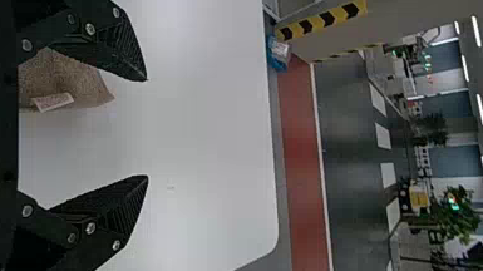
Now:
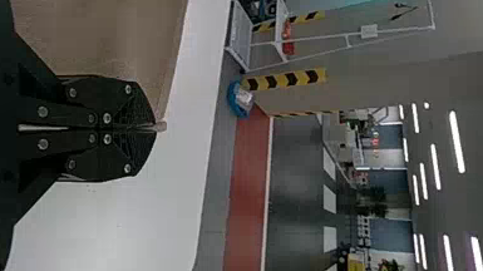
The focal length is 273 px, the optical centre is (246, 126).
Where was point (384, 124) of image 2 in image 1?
[436, 44]
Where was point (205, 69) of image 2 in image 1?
[248, 36]
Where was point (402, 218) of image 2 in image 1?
[466, 143]
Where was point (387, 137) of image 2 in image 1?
[441, 58]
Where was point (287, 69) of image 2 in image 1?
[322, 9]
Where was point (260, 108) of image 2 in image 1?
[298, 57]
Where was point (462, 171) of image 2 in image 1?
out of view
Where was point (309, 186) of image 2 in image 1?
[359, 126]
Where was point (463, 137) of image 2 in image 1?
out of view
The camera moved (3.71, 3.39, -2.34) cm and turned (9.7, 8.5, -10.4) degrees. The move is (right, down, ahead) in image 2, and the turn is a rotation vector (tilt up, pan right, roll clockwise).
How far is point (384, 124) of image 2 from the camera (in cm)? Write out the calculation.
Same point in image 1: (436, 44)
Lens distortion: small
Corrected for the turn = (436, 44) rotated by (-9.7, -8.5, 10.4) degrees = (384, 125)
Parallax in y = 125 - 124 = 1 px, too small to triangulate
Depth by eye ≈ 1361.0 cm
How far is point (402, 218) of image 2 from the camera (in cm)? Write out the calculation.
Same point in image 1: (466, 143)
Lens distortion: small
Corrected for the turn = (466, 143) rotated by (-9.7, -8.5, 10.4) degrees = (402, 220)
Parallax in y = 220 - 218 = 2 px, too small to triangulate
Depth by eye ≈ 1295.8 cm
